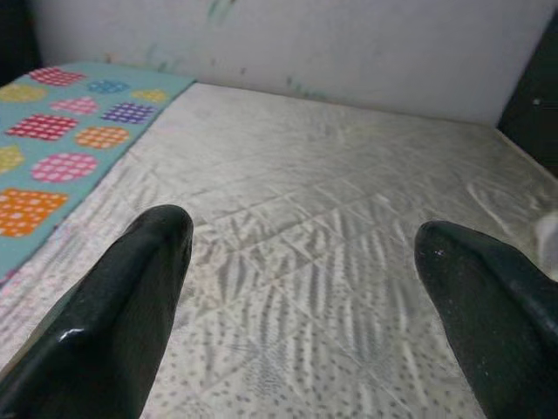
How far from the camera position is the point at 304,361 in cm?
46.1

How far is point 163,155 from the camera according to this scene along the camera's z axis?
842 millimetres

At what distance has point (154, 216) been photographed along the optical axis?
90 mm

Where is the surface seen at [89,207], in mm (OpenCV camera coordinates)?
(-359, -8, 656)

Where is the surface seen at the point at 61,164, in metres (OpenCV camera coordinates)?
(-0.474, -0.101, 0.756)

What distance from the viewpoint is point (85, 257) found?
55.7 cm

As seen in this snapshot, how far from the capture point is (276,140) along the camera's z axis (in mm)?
992

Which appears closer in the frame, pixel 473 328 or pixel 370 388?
pixel 473 328

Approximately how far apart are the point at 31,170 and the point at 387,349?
754 mm

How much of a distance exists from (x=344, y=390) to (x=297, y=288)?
167mm

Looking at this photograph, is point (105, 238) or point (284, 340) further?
point (105, 238)

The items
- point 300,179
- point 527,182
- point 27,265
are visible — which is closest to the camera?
point 27,265

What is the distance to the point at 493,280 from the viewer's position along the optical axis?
0.068m

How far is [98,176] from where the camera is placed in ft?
2.416

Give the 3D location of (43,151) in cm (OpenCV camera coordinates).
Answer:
(-53.4, -13.5, 78.6)

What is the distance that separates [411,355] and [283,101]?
3.241ft

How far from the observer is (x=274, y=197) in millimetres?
759

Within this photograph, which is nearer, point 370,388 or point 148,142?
point 370,388

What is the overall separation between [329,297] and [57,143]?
0.715 metres

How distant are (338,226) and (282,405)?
0.373 m

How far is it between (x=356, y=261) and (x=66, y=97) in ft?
3.090

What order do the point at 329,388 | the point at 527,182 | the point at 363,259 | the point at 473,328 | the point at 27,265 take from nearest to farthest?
1. the point at 473,328
2. the point at 329,388
3. the point at 27,265
4. the point at 363,259
5. the point at 527,182

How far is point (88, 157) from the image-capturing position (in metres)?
0.788
